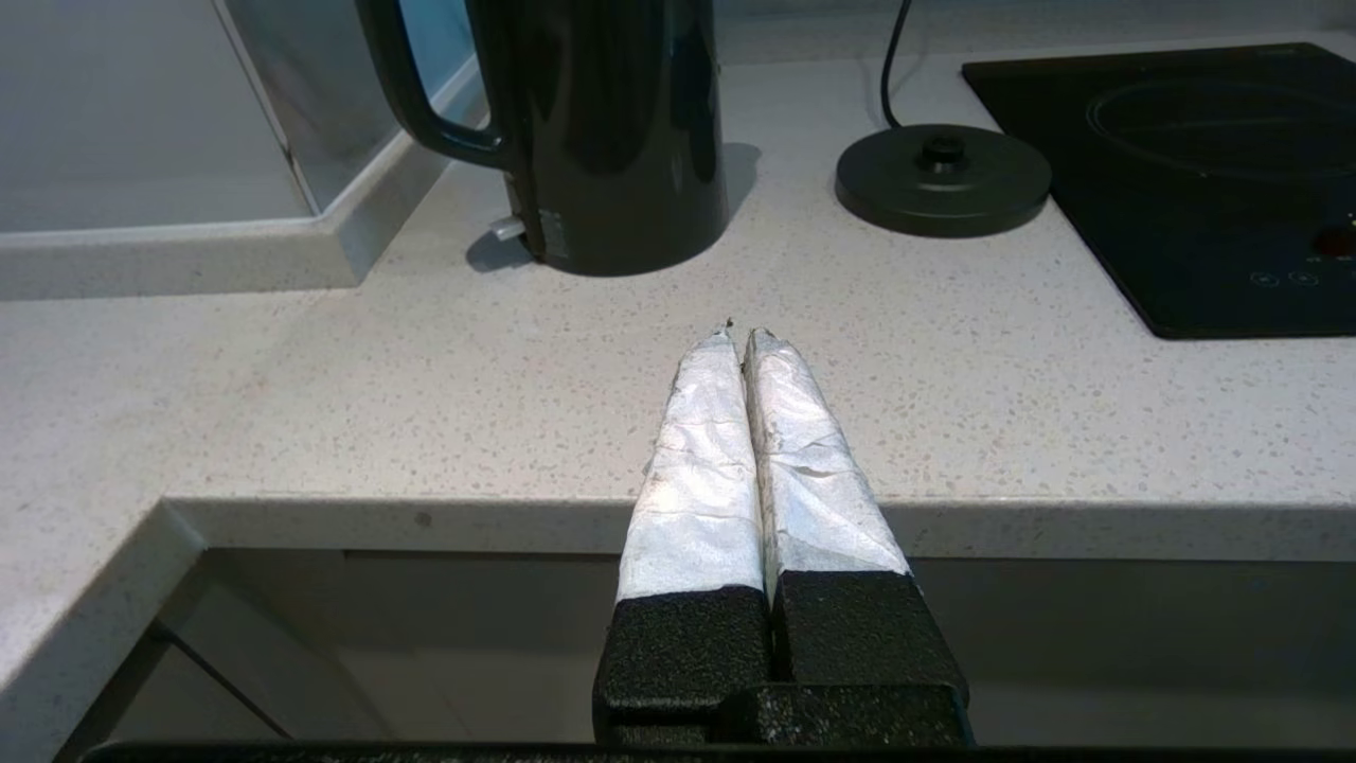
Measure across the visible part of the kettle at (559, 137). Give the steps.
Physical size ≈ 16.7 cm
Edges: (414, 137), (720, 137)
Apparent size = 720 - 414 = 306 px
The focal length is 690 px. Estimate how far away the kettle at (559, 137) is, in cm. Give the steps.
Depth = focal length * physical size / apparent size = 690 * 16.7 / 306 = 37.7 cm
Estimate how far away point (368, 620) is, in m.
0.408
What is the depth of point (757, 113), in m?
0.613
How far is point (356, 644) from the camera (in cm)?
42.6
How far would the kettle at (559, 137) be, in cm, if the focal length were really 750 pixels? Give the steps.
Depth = focal length * physical size / apparent size = 750 * 16.7 / 306 = 40.9 cm
